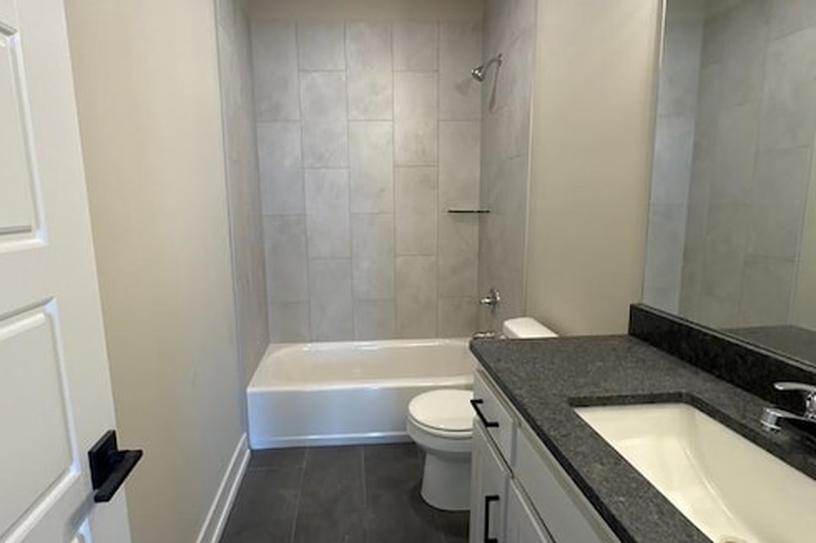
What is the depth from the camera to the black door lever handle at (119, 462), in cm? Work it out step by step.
Opposite edges: (136, 448), (96, 503)
True size across the view ~ 11.8 cm
Size in the image = sqrt((136 - 96)**2 + (503 - 448)**2) = 68 px
Focal length ~ 430 px
Depth = focal length * true size / size in the image = 430 * 11.8 / 68 = 74.6 cm
